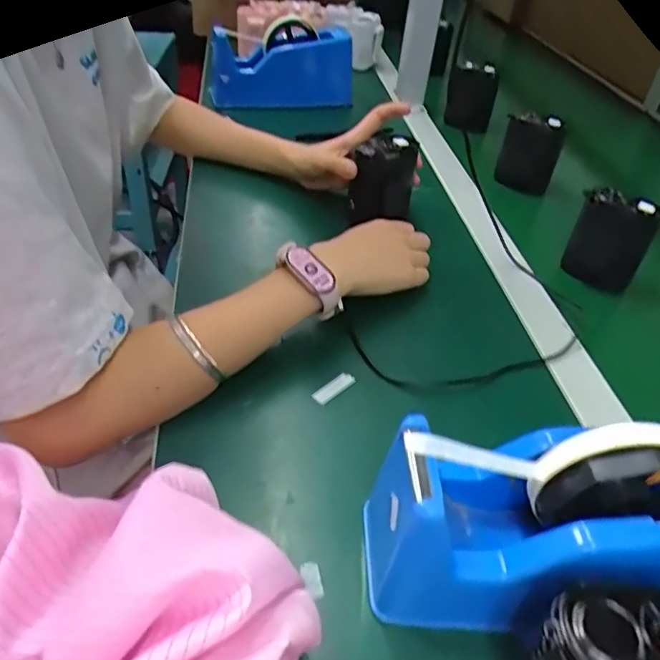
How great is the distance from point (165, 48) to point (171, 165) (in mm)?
417

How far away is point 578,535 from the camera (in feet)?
0.828

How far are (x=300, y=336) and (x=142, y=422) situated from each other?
0.133 metres

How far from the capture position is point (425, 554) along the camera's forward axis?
11.60 inches

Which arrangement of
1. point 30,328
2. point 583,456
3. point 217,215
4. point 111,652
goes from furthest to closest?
point 217,215
point 30,328
point 583,456
point 111,652

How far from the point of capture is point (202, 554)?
0.733 feet

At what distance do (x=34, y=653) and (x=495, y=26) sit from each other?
1.768m

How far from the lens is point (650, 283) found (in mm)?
700

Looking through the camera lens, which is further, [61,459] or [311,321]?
[311,321]

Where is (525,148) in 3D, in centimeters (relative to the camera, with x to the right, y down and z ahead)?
(24.0, -22.3, 67.9)

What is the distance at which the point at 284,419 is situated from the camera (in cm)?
38.5

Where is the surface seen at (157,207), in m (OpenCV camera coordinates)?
(-0.440, -0.313, 1.410)

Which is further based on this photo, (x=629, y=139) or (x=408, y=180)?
(x=629, y=139)

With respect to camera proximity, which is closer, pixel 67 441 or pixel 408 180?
pixel 67 441

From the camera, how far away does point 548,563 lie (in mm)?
253

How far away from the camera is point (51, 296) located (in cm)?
29.7

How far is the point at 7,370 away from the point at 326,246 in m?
0.248

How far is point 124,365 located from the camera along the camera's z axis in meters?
0.333

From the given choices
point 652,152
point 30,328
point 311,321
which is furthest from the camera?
point 652,152

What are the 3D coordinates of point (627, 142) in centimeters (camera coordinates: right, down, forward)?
(53.7, -33.8, 99.7)

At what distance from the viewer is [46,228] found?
11.44 inches

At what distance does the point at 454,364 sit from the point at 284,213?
38.8 cm

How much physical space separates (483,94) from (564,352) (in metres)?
0.527
